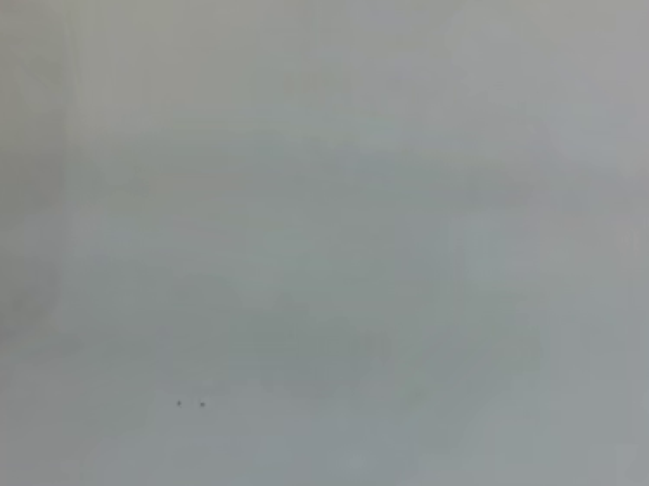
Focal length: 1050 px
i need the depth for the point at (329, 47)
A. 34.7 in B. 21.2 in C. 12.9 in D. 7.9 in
B.

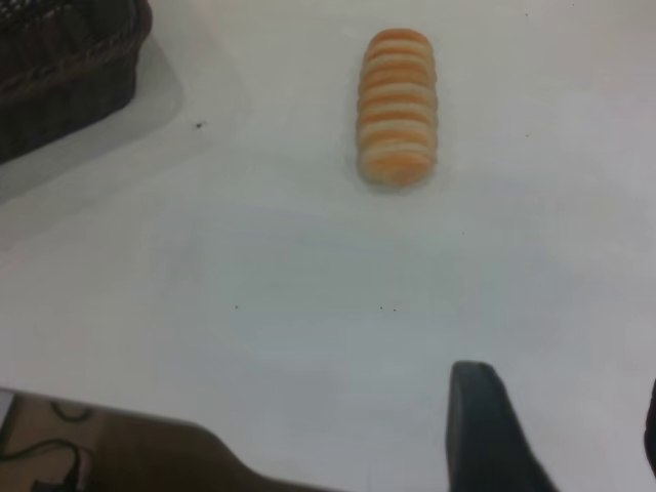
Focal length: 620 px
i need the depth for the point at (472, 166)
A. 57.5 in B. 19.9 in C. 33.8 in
B.

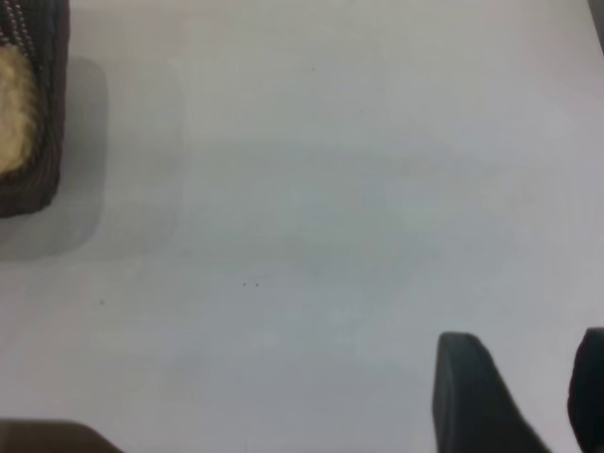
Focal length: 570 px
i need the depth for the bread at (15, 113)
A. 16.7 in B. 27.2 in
A.

